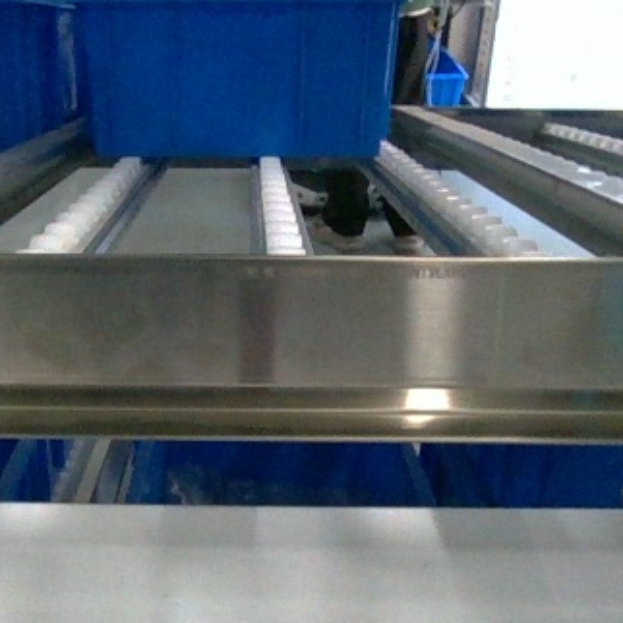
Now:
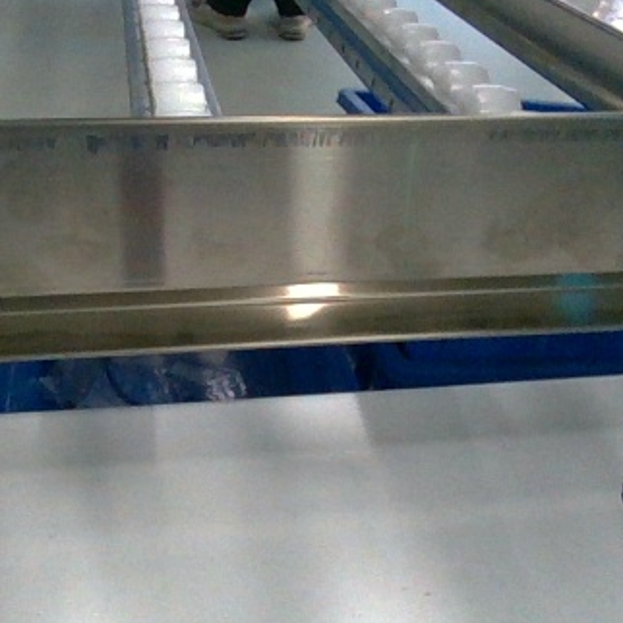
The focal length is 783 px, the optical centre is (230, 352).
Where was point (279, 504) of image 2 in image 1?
[358, 588]
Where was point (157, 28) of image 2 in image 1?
[274, 215]
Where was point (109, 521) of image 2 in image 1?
[212, 590]
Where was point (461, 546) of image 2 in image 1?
out of view
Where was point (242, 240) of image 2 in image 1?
[327, 349]
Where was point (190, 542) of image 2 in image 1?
[279, 611]
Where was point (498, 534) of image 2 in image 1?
out of view
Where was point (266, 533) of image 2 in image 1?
[345, 609]
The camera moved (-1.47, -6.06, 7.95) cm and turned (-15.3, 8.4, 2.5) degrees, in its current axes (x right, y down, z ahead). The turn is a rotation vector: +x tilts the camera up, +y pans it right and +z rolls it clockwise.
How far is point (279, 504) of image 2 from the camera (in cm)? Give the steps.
In image 1: (358, 588)
Lens distortion: small
Without the rotation = (358, 588) rotated by (15.3, -8.4, -2.5) degrees = (244, 367)
Shift in y = 367 - 504 = -137 px
Pixels from centre = 367 - 352 = 15 px
Depth = (focal length * move down - pixels from centre * move ahead) / shift = (783 * (-6.06) - 15 * 7.95) / (-137) = (-4744.98 - 119.25) / (-137) = -4864.23 / (-137) = 35.5 cm
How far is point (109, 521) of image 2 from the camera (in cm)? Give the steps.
In image 1: (212, 590)
Lens distortion: small
Without the rotation = (212, 590) rotated by (15.3, -8.4, -2.5) degrees = (104, 378)
Shift in y = 378 - 521 = -143 px
Pixels from centre = 378 - 352 = 26 px
Depth = (focal length * move down - pixels from centre * move ahead) / shift = (783 * (-6.06) - 26 * 7.95) / (-143) = (-4744.98 - 206.7) / (-143) = -4951.68 / (-143) = 34.6 cm
